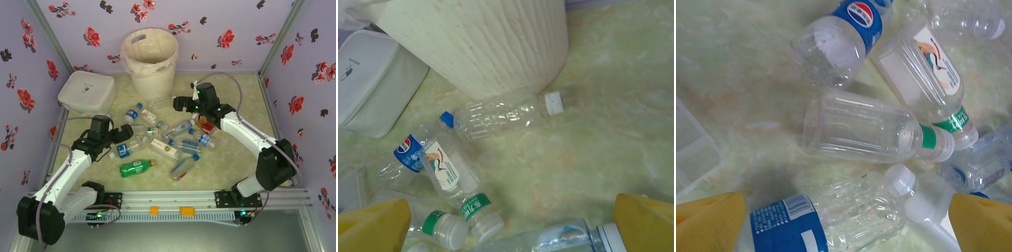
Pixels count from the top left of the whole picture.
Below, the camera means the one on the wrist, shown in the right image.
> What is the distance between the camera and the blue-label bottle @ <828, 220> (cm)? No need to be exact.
16 centimetres.
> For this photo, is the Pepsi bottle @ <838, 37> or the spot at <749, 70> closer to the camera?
The Pepsi bottle @ <838, 37>.
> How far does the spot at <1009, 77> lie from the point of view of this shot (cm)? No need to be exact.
38 centimetres.
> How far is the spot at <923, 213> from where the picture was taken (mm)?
204 millimetres.
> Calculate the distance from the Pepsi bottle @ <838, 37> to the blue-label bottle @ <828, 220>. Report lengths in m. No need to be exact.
0.15 metres.
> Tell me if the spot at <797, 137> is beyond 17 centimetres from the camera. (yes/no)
Yes.
